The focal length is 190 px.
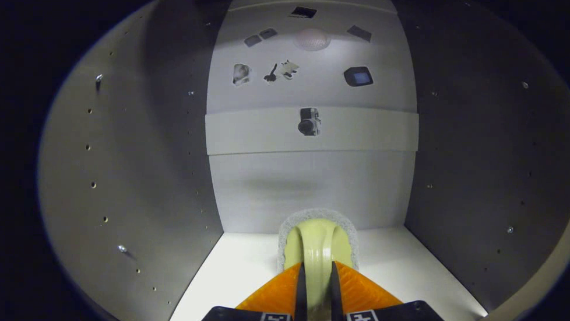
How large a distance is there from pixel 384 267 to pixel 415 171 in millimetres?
191

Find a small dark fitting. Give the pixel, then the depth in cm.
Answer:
[308, 120], 28.4 cm

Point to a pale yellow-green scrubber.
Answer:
[317,244]

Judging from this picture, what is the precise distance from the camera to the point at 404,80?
25.5 centimetres

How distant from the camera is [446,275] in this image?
127mm

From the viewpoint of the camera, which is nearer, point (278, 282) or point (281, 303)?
point (281, 303)

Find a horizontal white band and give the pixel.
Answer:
(255, 133)

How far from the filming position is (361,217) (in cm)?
30.4

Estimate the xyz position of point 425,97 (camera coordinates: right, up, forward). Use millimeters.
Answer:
(211, 124, 226)

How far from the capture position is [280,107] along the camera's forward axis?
11.33 inches

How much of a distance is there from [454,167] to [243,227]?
354 mm

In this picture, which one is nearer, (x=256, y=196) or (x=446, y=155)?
(x=446, y=155)

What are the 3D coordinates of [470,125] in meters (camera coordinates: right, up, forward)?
(0.208, 0.058, 0.139)

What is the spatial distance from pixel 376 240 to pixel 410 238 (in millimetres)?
59

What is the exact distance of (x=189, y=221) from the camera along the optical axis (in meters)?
0.23

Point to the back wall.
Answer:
(313, 187)

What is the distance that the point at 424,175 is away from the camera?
24.5 cm

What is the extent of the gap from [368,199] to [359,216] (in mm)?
38

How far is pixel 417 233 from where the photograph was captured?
246 millimetres

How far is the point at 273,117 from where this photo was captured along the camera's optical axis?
289 mm

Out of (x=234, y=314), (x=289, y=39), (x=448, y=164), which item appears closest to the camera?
(x=234, y=314)
